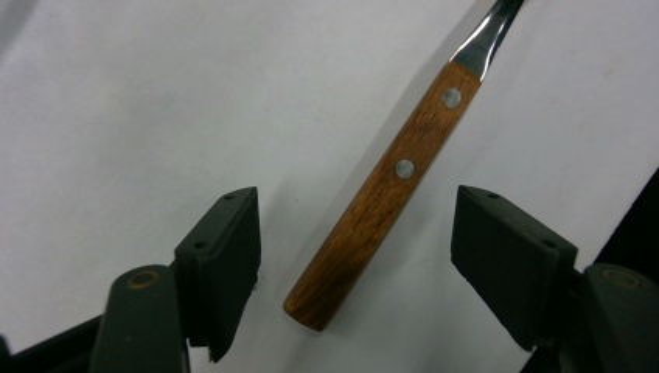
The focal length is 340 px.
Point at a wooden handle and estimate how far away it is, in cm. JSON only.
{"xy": [334, 268], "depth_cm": 11.2}
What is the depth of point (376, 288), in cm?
12.1
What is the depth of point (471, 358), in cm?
12.3
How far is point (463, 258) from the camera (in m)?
0.093
